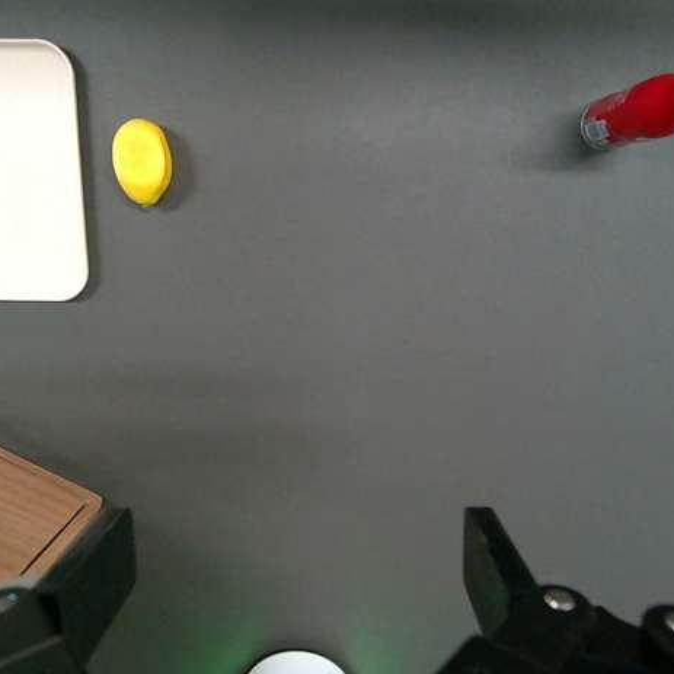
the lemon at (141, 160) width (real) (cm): 5.7
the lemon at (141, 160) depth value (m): 0.562
